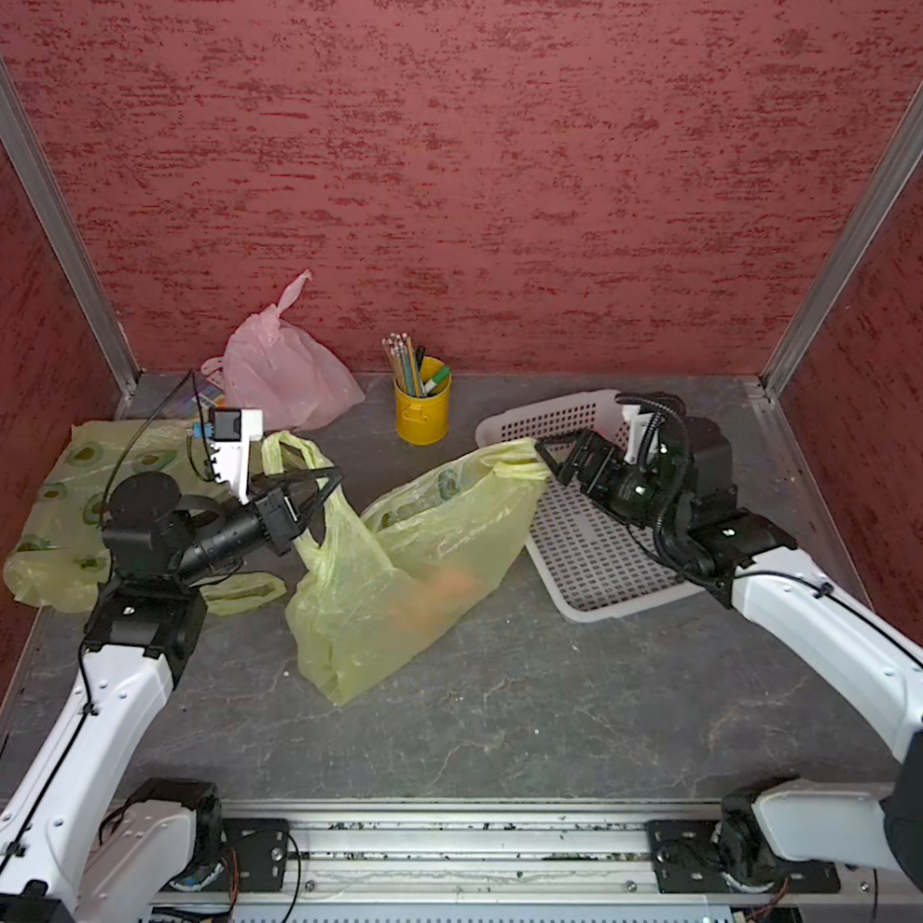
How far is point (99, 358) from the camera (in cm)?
117.3
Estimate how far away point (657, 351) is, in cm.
123.1
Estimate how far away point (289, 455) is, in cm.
109.3
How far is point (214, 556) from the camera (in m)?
0.63
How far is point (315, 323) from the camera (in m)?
1.18
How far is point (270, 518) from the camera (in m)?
0.62
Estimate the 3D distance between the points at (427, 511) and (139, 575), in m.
0.34
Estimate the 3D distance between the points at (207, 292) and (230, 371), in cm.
18.8
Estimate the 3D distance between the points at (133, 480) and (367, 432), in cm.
60.6
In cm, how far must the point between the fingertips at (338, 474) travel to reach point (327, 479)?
1.4
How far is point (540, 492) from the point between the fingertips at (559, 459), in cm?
5.4
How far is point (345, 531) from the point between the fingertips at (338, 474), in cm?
6.2
